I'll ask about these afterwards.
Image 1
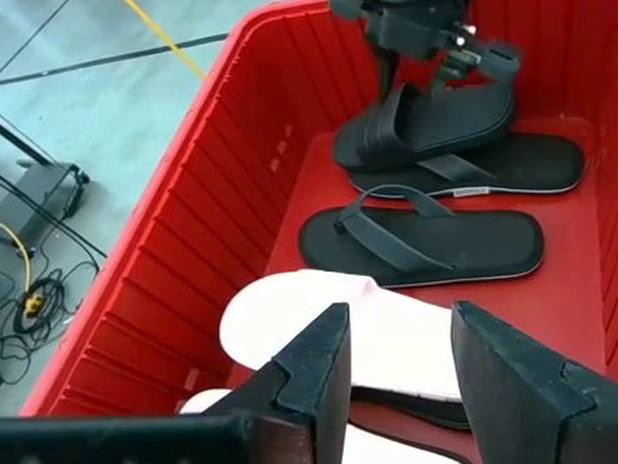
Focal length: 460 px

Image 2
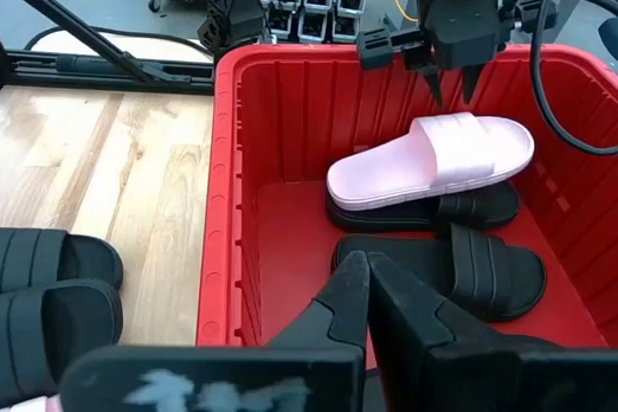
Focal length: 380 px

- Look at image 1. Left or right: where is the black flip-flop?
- Right
